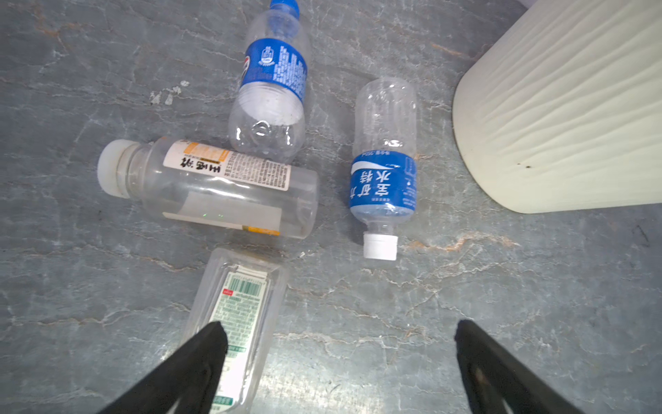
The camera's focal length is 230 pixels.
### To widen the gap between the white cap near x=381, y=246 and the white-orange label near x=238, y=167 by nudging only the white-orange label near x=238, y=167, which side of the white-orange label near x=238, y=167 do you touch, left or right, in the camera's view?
right

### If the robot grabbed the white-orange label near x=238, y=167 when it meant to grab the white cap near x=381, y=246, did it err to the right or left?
left

